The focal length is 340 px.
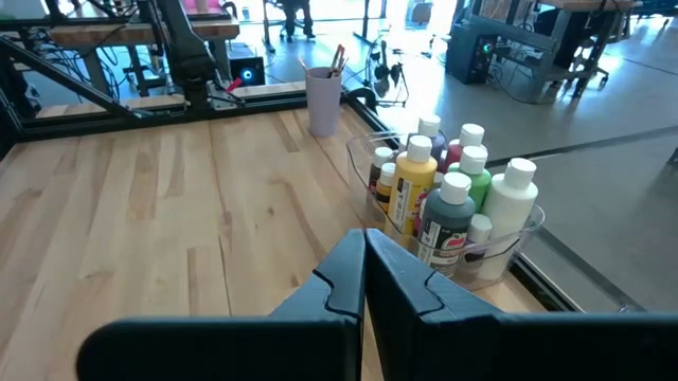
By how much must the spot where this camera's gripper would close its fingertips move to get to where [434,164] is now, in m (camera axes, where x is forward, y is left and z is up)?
(0.299, -0.105, 0.046)

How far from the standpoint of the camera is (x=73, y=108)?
796 mm

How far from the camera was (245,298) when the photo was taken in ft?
1.351

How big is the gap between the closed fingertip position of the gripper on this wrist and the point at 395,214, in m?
0.343

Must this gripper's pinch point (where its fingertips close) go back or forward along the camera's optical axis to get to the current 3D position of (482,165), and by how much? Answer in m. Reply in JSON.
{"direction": "forward", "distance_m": 0.269}

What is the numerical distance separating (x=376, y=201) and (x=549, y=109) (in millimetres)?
3146

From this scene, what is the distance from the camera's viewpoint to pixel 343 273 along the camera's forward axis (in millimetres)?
74

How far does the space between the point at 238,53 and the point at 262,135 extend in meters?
1.589

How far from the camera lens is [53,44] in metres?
1.452

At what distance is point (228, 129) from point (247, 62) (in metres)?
1.432

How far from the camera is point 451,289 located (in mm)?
68

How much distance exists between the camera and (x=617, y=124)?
2762 mm

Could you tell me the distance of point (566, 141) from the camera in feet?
8.276

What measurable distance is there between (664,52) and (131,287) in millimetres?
5828

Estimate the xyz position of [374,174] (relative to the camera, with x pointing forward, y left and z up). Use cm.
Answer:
(51.0, -5.5, 2.0)

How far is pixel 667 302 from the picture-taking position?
1.415 meters

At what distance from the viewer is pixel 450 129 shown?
2.631 metres

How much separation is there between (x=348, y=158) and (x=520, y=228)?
364 mm

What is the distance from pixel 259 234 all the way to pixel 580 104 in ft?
11.631

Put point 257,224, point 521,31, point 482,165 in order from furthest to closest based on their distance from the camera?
point 521,31 → point 257,224 → point 482,165

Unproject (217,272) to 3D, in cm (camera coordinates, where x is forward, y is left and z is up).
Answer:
(44.3, 15.4, -11.0)

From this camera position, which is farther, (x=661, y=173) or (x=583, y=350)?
(x=661, y=173)

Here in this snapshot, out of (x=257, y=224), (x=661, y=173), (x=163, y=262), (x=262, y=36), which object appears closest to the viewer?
(x=163, y=262)

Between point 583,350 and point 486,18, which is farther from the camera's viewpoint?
point 486,18

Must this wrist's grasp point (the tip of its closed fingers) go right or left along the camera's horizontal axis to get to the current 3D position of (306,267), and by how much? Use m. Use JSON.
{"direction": "left", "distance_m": 0.051}

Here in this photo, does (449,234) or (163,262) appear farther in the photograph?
(163,262)

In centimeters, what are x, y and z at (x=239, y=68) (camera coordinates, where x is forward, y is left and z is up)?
(202.8, 57.5, 70.5)
